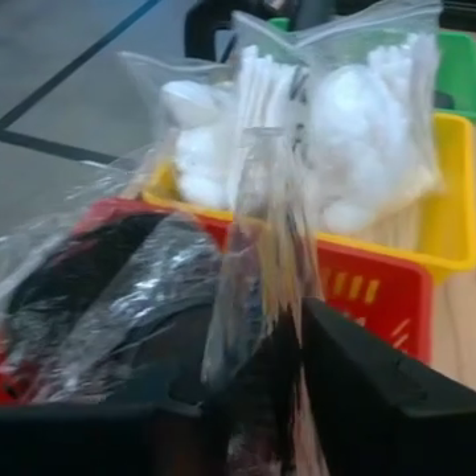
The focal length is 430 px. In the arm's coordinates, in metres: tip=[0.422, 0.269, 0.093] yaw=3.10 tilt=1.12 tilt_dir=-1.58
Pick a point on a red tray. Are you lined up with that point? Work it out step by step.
Red tray: at (372, 291)
Going straight down, the gripper lands at: (274, 450)
Gap right in the image ≈ 0.045 m
Gap up in the image ≈ 0.051 m
Image right, in the arm's axes = (cos(yaw), sin(yaw)) = (cos(3.10), sin(3.10)) = (-0.999, 0.042)
Image up, in the arm's axes = (-sin(yaw), cos(yaw)) = (-0.042, -0.999)
Move = gap right · image right + gap up · image up = 0.045 · (-0.999, 0.042) + 0.051 · (-0.042, -0.999) = (-0.047, -0.049) m
New position = tip + move = (0.422, 0.269) + (-0.047, -0.049) = (0.375, 0.220) m
Distance to move = √((-0.047)² + (-0.049)²) = 0.068 m
Lined up (within 0.02 m)? 0.068 ≥ 0.02, so no
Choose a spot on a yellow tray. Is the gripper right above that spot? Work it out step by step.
Yellow tray: at (443, 198)
Going straight down, the gripper lands at: (274, 450)
Gap right in the image ≈ 0.094 m
Gap up in the image ≈ 0.107 m
Image right, in the arm's axes = (cos(yaw), sin(yaw)) = (cos(3.10), sin(3.10)) = (-0.999, 0.042)
Image up, in the arm's axes = (-sin(yaw), cos(yaw)) = (-0.042, -0.999)
Move = gap right · image right + gap up · image up = 0.094 · (-0.999, 0.042) + 0.107 · (-0.042, -0.999) = (-0.098, -0.103) m
New position = tip + move = (0.422, 0.269) + (-0.098, -0.103) = (0.324, 0.166) m
Distance to move = √((-0.098)² + (-0.103)²) = 0.142 m
Lined up (within 0.02 m)? 0.142 ≥ 0.02, so no
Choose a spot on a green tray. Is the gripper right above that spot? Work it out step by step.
Green tray: at (464, 73)
Going straight down, the gripper lands at: (274, 450)
Gap right in the image ≈ 0.143 m
Gap up in the image ≈ 0.223 m
Image right, in the arm's axes = (cos(yaw), sin(yaw)) = (cos(3.10), sin(3.10)) = (-0.999, 0.042)
Image up, in the arm's axes = (-sin(yaw), cos(yaw)) = (-0.042, -0.999)
Move = gap right · image right + gap up · image up = 0.143 · (-0.999, 0.042) + 0.223 · (-0.042, -0.999) = (-0.152, -0.217) m
New position = tip + move = (0.422, 0.269) + (-0.152, -0.217) = (0.270, 0.052) m
Distance to move = √((-0.152)² + (-0.217)²) = 0.265 m
Lined up (within 0.02 m)? 0.265 ≥ 0.02, so no
